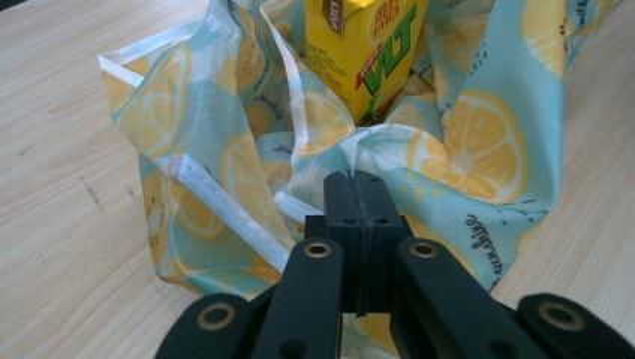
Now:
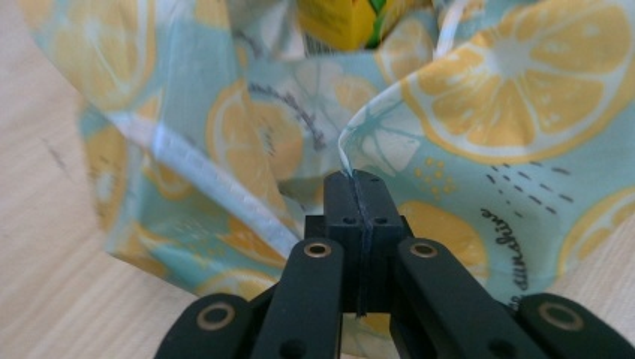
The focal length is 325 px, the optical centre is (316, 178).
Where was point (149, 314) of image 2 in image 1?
hidden
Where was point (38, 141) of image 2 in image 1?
[74, 178]
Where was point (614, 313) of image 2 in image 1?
hidden
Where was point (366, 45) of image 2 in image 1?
[362, 117]
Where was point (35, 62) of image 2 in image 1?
[74, 107]
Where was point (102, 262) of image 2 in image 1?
[131, 288]
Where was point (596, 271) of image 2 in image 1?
hidden
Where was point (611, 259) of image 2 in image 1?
hidden
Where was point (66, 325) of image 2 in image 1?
[98, 343]
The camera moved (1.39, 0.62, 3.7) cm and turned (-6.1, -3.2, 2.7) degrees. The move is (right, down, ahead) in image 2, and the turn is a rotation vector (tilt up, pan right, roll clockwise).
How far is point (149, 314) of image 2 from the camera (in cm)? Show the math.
Same point in image 1: hidden, so can't triangulate
Depth by eye ~ 15.1 cm
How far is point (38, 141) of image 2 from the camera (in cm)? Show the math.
Same point in image 1: (74, 178)
Lens distortion: small
With the camera's turn undone = (74, 178) rotated by (6.1, 3.2, -2.7) degrees = (100, 155)
Shift in x = 100 - 38 = 62 px
Pixels from centre = 100 - 316 = -216 px
Depth = (focal length * move right - pixels from centre * move ahead) / shift = (325 * 1.39 - (-216) * 3.7) / 62 = (451.75 - (-799.2)) / 62 = 1250.95 / 62 = 20.2 cm
